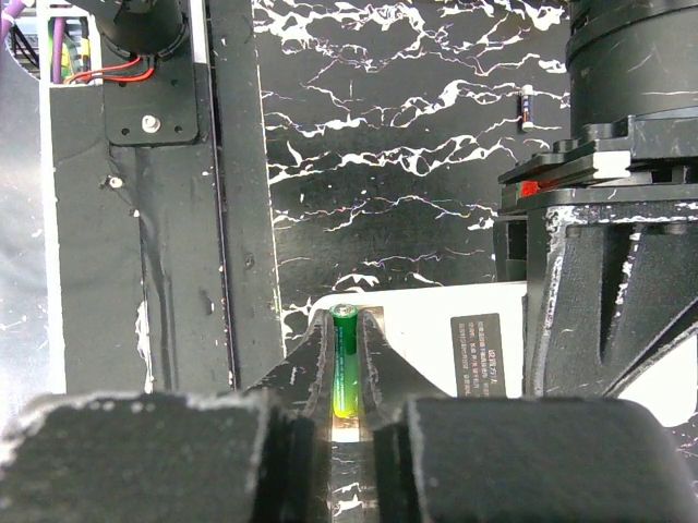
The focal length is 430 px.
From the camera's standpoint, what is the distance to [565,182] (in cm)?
12.9

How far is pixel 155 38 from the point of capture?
0.324m

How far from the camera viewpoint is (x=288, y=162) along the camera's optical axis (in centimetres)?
36.7

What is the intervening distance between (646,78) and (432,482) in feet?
0.474

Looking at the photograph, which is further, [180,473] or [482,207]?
[482,207]

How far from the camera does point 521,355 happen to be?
14.7 cm

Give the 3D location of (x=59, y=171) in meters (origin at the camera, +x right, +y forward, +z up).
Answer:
(-0.229, 0.330, 0.074)

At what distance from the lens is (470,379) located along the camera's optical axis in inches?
5.85

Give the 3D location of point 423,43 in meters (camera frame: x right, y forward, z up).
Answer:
(0.067, 0.403, 0.212)

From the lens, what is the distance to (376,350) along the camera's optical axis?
0.342ft

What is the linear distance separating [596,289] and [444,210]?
0.262 meters

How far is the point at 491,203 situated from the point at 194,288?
0.272m

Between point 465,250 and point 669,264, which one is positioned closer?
point 669,264

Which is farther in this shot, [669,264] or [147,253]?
[147,253]

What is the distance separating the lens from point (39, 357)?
0.315m

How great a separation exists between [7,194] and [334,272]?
260 mm

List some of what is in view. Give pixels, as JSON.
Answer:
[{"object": "green battery", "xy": [345, 360]}]

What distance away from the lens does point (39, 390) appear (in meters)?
0.314
